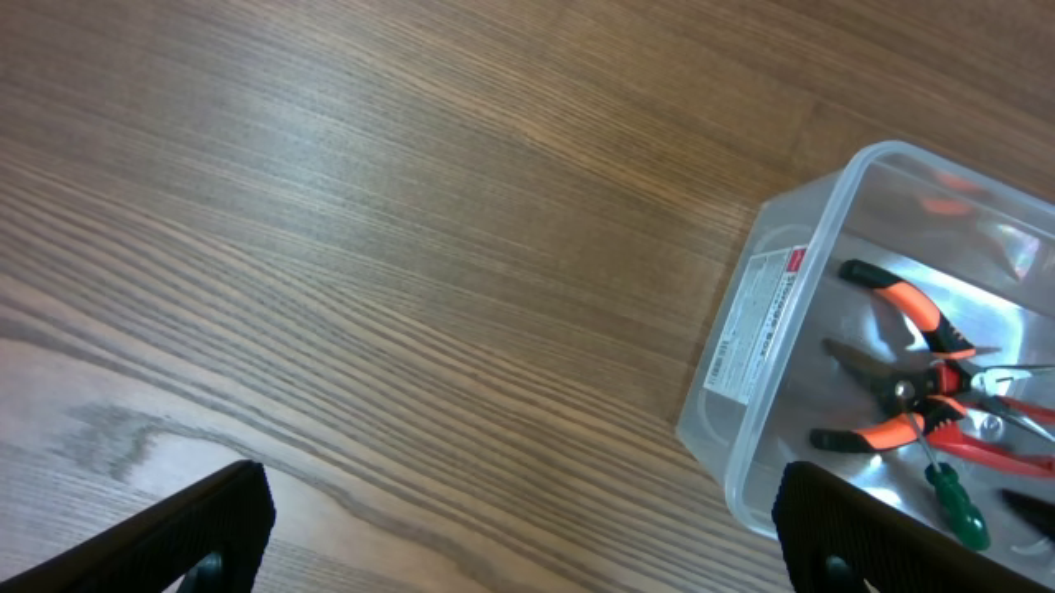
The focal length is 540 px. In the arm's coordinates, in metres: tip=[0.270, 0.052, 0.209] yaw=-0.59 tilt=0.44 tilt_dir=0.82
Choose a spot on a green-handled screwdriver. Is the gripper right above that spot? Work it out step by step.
Green-handled screwdriver: pixel (965, 519)
Going straight down, the gripper lands at: (497, 348)
Gap right in the picture ≈ 0.290 m
Gap up in the picture ≈ -0.104 m
Picture right, in the arm's axes = (cos(yaw), sin(yaw)) = (cos(-0.59), sin(-0.59)) = (0.831, -0.556)
Picture up, in the arm's axes = (-sin(yaw), cos(yaw)) = (0.556, 0.831)
Move = gap right × picture right + gap up × picture up = 0.290 × (0.831, -0.556) + (-0.104) × (0.556, 0.831) = (0.183, -0.248) m
New position = tip + move = (0.270, 0.052) + (0.183, -0.248) = (0.453, -0.196) m
Length of the move = √(0.183² + (-0.248)²) = 0.308 m
Lined up (within 0.02 m)? 0.308 ≥ 0.02, so no
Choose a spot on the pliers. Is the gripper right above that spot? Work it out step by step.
Pliers: pixel (953, 386)
Going straight down, the gripper lands at: (497, 348)
Gap right in the picture ≈ 0.274 m
Gap up in the picture ≈ -0.020 m
Picture right, in the arm's axes = (cos(yaw), sin(yaw)) = (cos(-0.59), sin(-0.59)) = (0.831, -0.556)
Picture up, in the arm's axes = (-sin(yaw), cos(yaw)) = (0.556, 0.831)
Move = gap right × picture right + gap up × picture up = 0.274 × (0.831, -0.556) + (-0.020) × (0.556, 0.831) = (0.217, -0.169) m
New position = tip + move = (0.270, 0.052) + (0.217, -0.169) = (0.487, -0.117) m
Length of the move = √(0.217² + (-0.169)²) = 0.275 m
Lined up (within 0.02 m)? 0.275 ≥ 0.02, so no
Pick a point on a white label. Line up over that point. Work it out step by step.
White label: pixel (770, 274)
Going straight down, the gripper lands at: (497, 348)
Gap right in the picture ≈ 0.136 m
Gap up in the picture ≈ 0.044 m
Picture right, in the arm's axes = (cos(yaw), sin(yaw)) = (cos(-0.59), sin(-0.59)) = (0.831, -0.556)
Picture up, in the arm's axes = (-sin(yaw), cos(yaw)) = (0.556, 0.831)
Move = gap right × picture right + gap up × picture up = 0.136 × (0.831, -0.556) + 0.044 × (0.556, 0.831) = (0.137, -0.039) m
New position = tip + move = (0.270, 0.052) + (0.137, -0.039) = (0.407, 0.013) m
Length of the move = √(0.137² + (-0.039)²) = 0.142 m
Already lined up (within 0.02 m)? 0.142 ≥ 0.02, so no
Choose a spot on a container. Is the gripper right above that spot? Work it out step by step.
Container: pixel (968, 231)
Going straight down, the gripper lands at: (497, 348)
Gap right in the picture ≈ 0.302 m
Gap up in the picture ≈ 0.076 m
Picture right, in the arm's axes = (cos(yaw), sin(yaw)) = (cos(-0.59), sin(-0.59)) = (0.831, -0.556)
Picture up, in the arm's axes = (-sin(yaw), cos(yaw)) = (0.556, 0.831)
Move = gap right × picture right + gap up × picture up = 0.302 × (0.831, -0.556) + 0.076 × (0.556, 0.831) = (0.293, -0.105) m
New position = tip + move = (0.270, 0.052) + (0.293, -0.105) = (0.563, -0.053) m
Length of the move = √(0.293² + (-0.105)²) = 0.311 m
Lined up (within 0.02 m)? 0.311 ≥ 0.02, so no
